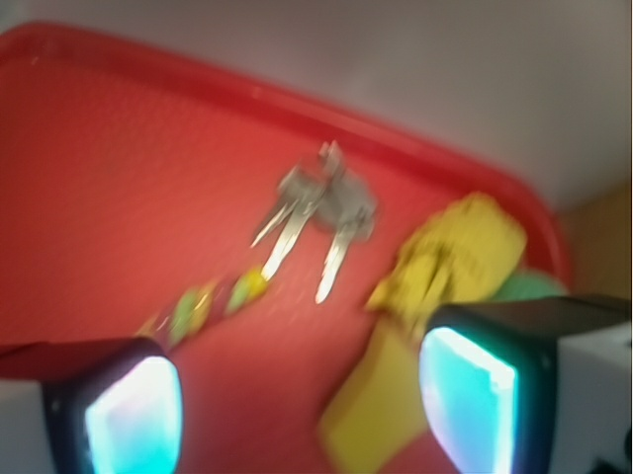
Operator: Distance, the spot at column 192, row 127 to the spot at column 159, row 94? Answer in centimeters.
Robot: 3.2
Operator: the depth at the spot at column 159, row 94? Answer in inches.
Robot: 7.7
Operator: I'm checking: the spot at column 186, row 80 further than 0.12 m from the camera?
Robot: yes
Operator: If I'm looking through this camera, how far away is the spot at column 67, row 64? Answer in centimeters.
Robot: 19.4
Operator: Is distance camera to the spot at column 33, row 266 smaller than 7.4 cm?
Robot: no
